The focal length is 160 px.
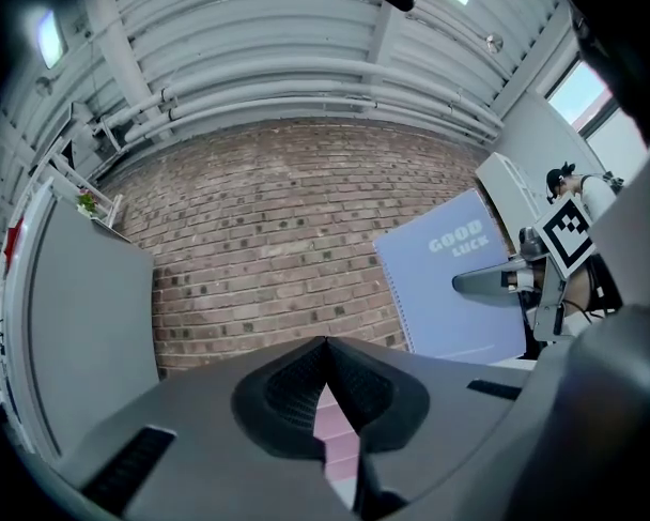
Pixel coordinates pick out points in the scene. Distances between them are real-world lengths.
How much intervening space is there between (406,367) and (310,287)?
0.600 meters

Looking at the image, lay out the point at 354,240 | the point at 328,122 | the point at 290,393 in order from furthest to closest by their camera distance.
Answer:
the point at 328,122, the point at 354,240, the point at 290,393

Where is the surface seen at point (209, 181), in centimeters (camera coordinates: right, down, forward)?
(-67.4, -45.4, 76.5)

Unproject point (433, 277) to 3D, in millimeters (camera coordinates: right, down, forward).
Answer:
(154, 25, 204)

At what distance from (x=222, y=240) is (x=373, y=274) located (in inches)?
27.69

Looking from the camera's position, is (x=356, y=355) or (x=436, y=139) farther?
(x=436, y=139)

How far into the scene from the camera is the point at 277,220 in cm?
72.5

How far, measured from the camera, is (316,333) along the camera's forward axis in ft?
1.977

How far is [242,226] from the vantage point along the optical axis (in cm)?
70.3

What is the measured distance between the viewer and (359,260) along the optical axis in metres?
0.707

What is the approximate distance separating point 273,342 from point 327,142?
3.864 ft

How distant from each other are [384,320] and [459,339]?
0.489m

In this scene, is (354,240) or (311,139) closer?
(354,240)

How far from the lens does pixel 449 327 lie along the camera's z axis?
185mm

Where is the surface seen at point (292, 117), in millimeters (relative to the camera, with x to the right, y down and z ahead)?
(-265, -1135, 1014)

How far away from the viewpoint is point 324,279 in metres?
0.667

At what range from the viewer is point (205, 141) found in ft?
2.858

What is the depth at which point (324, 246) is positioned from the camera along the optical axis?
0.710 metres

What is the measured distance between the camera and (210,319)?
572mm

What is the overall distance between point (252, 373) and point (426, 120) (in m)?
2.012

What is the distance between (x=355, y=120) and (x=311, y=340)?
1.574 metres

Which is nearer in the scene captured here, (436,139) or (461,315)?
(461,315)

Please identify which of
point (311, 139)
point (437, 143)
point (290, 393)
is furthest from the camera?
point (437, 143)
